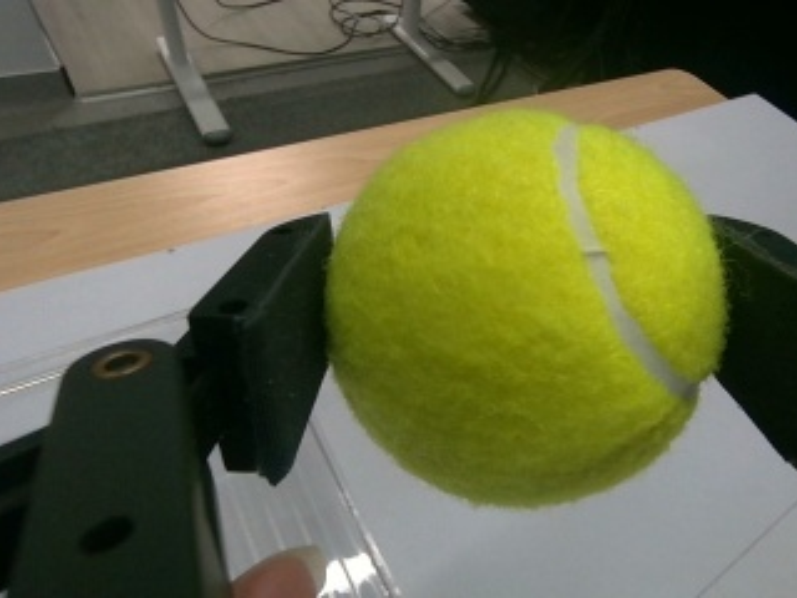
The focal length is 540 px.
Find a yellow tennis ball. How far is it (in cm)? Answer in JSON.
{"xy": [526, 302], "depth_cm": 6.0}
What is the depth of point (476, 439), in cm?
6.7
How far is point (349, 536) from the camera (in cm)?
22.9
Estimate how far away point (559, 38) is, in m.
1.790
